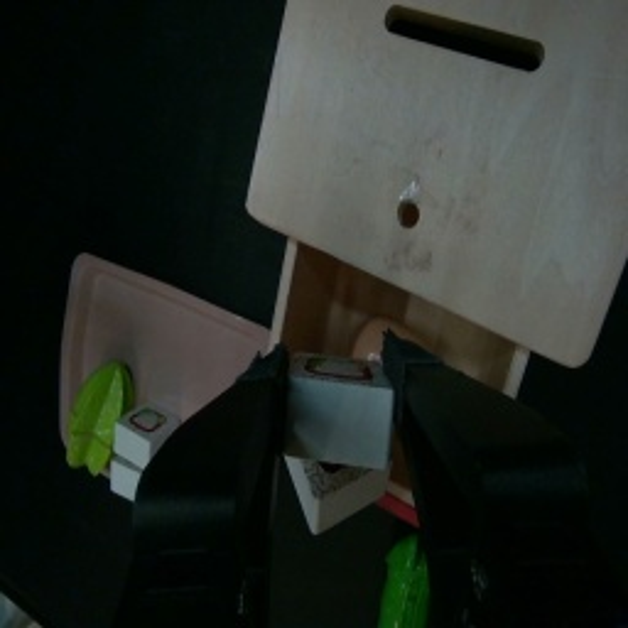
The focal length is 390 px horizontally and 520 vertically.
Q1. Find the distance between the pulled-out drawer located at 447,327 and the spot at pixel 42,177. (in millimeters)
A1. 397 mm

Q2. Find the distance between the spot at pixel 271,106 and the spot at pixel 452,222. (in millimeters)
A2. 83 mm

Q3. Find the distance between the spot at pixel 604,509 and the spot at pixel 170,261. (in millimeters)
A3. 337 mm

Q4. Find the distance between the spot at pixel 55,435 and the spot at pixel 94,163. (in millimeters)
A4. 215 mm

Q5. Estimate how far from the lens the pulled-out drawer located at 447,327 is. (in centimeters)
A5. 24.8 cm

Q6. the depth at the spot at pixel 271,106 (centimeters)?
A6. 16.4 cm

